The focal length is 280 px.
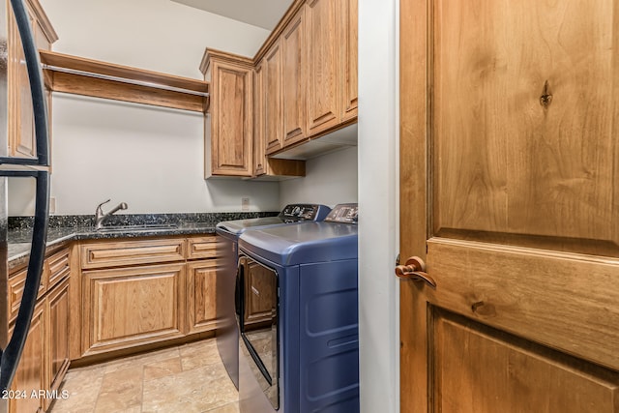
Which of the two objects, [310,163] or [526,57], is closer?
[526,57]

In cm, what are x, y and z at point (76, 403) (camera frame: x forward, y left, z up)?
(165, 137, -116)

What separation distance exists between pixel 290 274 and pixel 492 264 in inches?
26.0

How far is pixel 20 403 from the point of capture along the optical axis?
1167 millimetres

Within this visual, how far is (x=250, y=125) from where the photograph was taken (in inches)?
104

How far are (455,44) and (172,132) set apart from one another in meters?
2.68

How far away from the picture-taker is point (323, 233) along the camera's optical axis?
1.35 meters

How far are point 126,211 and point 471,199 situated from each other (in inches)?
109

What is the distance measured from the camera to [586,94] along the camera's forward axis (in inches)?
18.7

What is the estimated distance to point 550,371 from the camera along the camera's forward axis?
0.53 m

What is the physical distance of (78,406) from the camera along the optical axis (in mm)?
1622

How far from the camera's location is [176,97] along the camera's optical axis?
107 inches

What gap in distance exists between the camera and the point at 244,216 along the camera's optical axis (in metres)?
3.07

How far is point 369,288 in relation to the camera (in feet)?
3.26

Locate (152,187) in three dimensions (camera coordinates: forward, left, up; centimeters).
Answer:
(265, 149, 18)

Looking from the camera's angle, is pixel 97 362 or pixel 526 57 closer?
pixel 526 57

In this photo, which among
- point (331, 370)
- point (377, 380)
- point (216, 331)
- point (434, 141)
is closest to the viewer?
point (434, 141)

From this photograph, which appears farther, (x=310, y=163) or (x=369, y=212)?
(x=310, y=163)

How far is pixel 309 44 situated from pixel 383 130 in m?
1.17

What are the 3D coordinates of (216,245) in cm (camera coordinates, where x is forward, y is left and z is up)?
(236, 79, -33)

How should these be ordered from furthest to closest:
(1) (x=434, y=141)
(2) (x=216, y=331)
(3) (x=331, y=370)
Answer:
(2) (x=216, y=331), (3) (x=331, y=370), (1) (x=434, y=141)

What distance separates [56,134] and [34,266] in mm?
2409

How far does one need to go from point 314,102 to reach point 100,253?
186 cm
